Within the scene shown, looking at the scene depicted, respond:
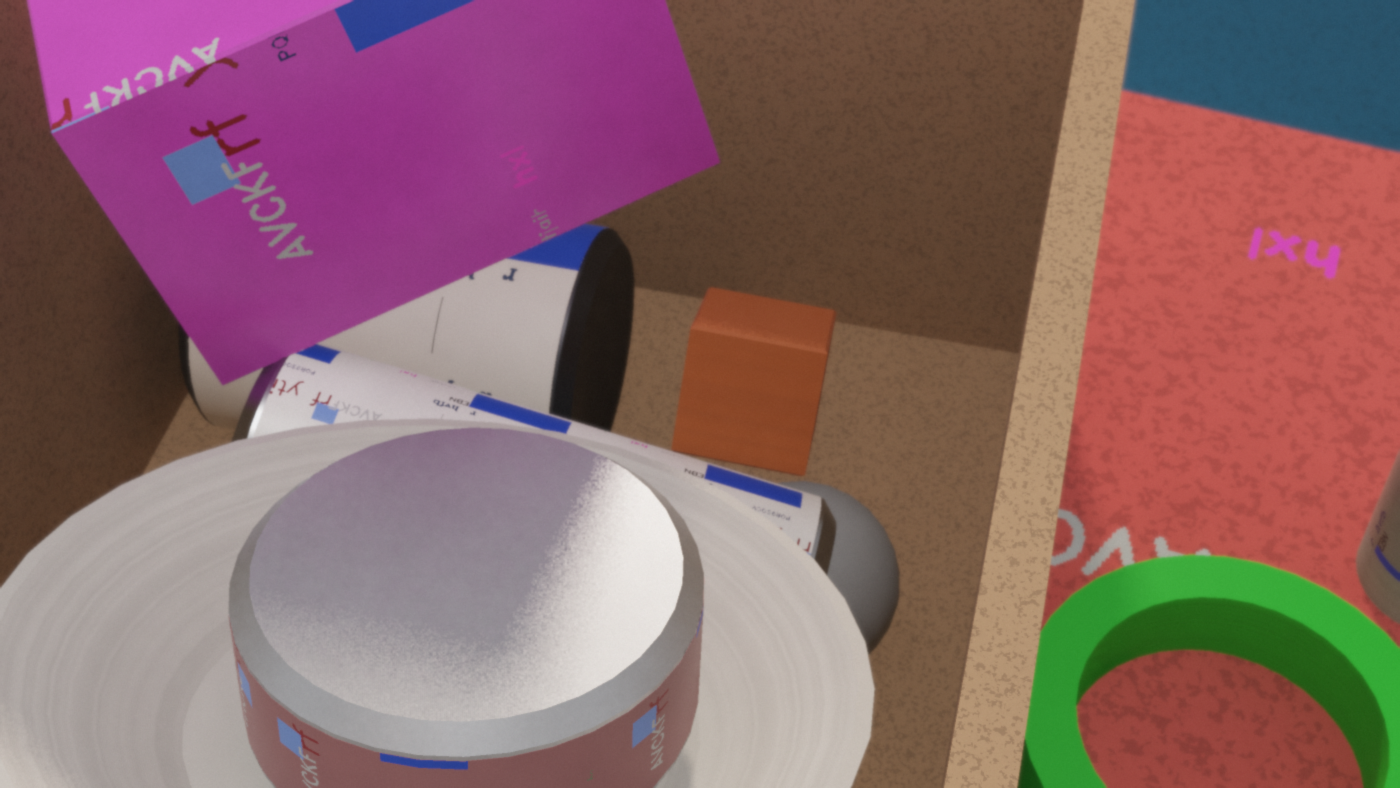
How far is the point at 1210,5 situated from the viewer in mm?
2258

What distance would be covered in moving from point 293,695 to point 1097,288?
35.8 cm

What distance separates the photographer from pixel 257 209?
40.8 cm

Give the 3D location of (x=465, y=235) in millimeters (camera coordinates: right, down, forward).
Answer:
(-52, -35, 431)

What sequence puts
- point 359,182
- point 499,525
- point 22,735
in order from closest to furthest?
point 22,735
point 499,525
point 359,182

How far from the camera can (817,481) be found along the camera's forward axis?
55.9 centimetres

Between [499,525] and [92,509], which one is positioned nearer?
[499,525]

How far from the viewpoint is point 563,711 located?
0.324m

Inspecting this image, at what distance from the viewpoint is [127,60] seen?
38.8 cm

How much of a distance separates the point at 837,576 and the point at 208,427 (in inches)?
8.00

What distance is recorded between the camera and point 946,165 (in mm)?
545

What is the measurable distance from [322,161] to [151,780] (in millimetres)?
132

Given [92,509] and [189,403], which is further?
[189,403]

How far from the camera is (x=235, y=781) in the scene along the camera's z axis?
1.159ft

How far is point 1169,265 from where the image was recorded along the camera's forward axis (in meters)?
0.622

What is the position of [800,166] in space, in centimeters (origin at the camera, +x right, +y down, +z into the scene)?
(2.9, -6.5, 55.8)

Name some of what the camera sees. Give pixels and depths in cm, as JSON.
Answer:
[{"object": "can", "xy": [469, 620], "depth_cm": 33.8}]

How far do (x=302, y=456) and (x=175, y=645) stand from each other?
55mm
